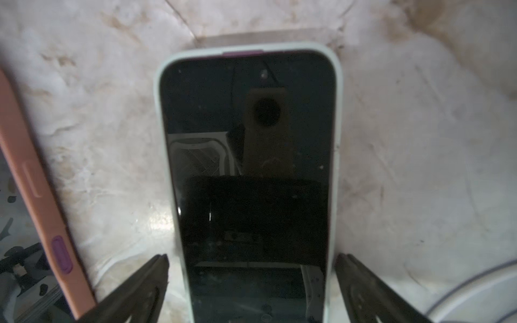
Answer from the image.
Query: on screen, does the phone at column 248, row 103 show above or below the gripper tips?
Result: The phone at column 248, row 103 appears above the gripper tips in the picture.
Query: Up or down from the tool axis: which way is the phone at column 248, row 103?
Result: It's up in the gripper's frame.
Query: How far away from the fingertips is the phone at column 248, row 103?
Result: It's 7.5 centimetres.
